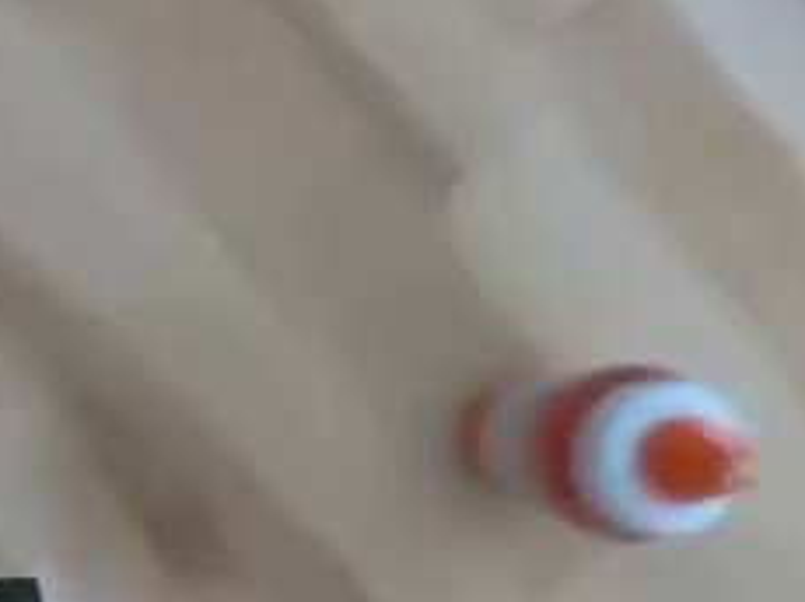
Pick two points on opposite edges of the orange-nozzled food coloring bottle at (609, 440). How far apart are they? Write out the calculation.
True size ≈ 3.2 cm
Opposite edges: (609, 369), (609, 537)
Apparent size = 537 − 369 = 168 px
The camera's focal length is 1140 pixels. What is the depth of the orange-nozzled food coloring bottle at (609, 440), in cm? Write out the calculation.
Depth = focal length × true size ÷ apparent size = 1140 × 3.2 ÷ 168 = 21.7 cm
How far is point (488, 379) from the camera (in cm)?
30.0
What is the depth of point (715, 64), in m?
0.305
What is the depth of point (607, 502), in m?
0.213
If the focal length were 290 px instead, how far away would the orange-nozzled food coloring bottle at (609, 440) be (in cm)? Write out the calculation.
Depth = focal length × true size ÷ apparent size = 290 × 3.2 ÷ 168 = 5.5 cm
